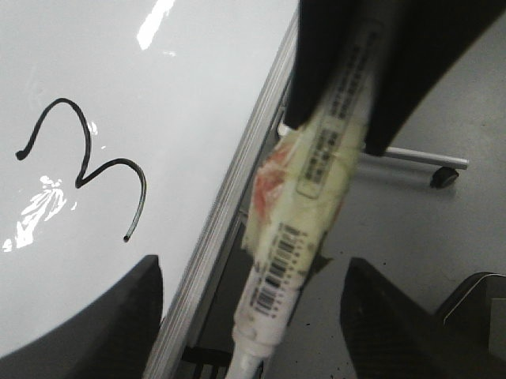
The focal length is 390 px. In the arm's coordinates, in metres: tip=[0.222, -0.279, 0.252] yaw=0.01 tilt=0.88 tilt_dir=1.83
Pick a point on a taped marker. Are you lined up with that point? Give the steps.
Taped marker: at (303, 190)
Where the gripper would land, going straight down: (252, 284)
Gap right in the image ≈ 0.020 m
Gap up in the image ≈ 0.016 m
Image right, in the arm's axes = (cos(yaw), sin(yaw)) = (cos(0.01), sin(0.01)) = (1.000, 0.010)
Image up, in the arm's axes = (-sin(yaw), cos(yaw)) = (-0.010, 1.000)
Move = gap right · image right + gap up · image up = 0.020 · (1.000, 0.010) + 0.016 · (-0.010, 1.000) = (0.020, 0.016) m
Target = tip + move = (0.222, -0.279) + (0.020, 0.016) = (0.242, -0.263) m
Length of the move = √(0.020² + 0.016²) = 0.026 m
Lined up (within 0.02 m)? 0.026 ≥ 0.02, so no
